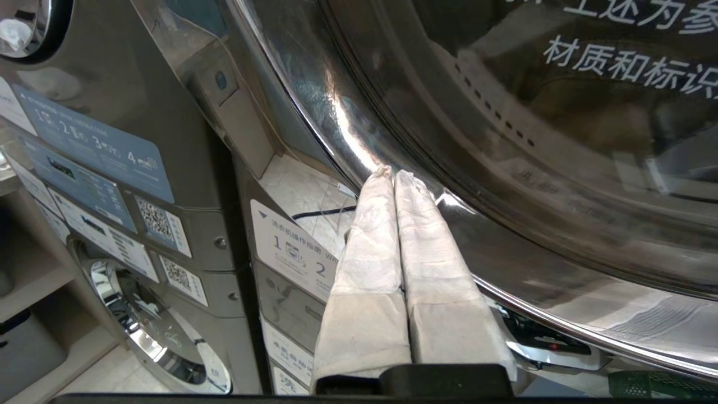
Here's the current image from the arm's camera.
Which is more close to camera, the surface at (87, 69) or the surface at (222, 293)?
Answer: Checking the surface at (87, 69) against the surface at (222, 293), the one with less depth is the surface at (87, 69).
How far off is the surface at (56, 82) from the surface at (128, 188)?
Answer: A straight line from the surface at (128, 188) to the surface at (56, 82) would be 14.8 cm long.
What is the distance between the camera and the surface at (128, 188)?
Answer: Measured from the camera, the surface at (128, 188) is 50.0 cm away.
